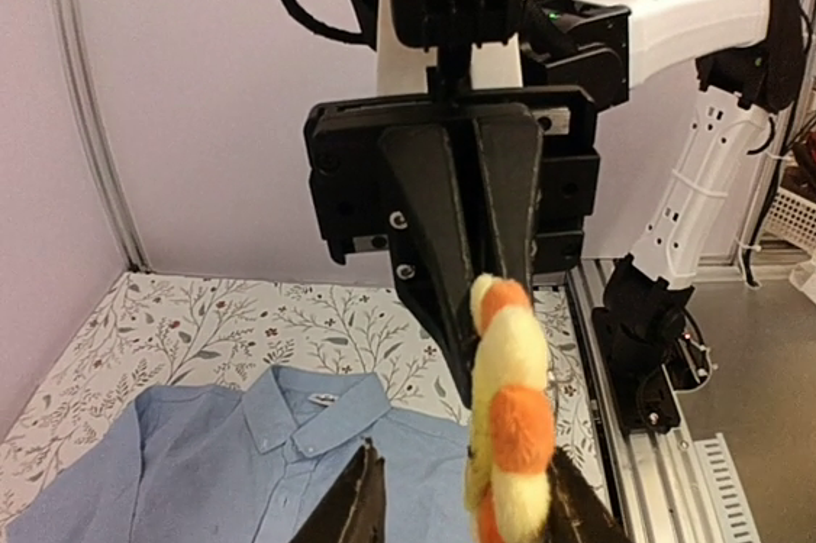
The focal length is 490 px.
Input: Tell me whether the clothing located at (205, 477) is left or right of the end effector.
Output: Left.
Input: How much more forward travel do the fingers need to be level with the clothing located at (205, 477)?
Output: 183 millimetres.
